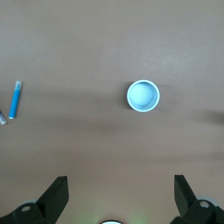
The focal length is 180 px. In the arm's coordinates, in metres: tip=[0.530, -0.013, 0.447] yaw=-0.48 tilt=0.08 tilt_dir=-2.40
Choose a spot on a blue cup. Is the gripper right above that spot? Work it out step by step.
Blue cup: pixel (143, 96)
Spot straight below the gripper: (132, 104)
Gap right in the image ≈ 0.038 m
Gap up in the image ≈ 0.030 m
Image right, in the arm's axes = (cos(yaw), sin(yaw)) = (cos(-0.48), sin(-0.48)) = (0.887, -0.462)
Image up, in the arm's axes = (-sin(yaw), cos(yaw)) = (0.462, 0.887)
Move = gap right · image right + gap up · image up = 0.038 · (0.887, -0.462) + 0.030 · (0.462, 0.887) = (0.048, 0.009) m
New position = tip + move = (0.530, -0.013) + (0.048, 0.009) = (0.578, -0.004) m
Length of the move = √(0.048² + 0.009²) = 0.049 m
Lined up (within 0.02 m)? 0.049 ≥ 0.02, so no
